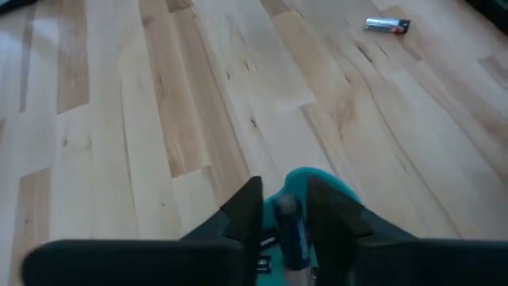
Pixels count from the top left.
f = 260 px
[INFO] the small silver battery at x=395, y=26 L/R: Right
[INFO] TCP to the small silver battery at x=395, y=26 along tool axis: 9.2in
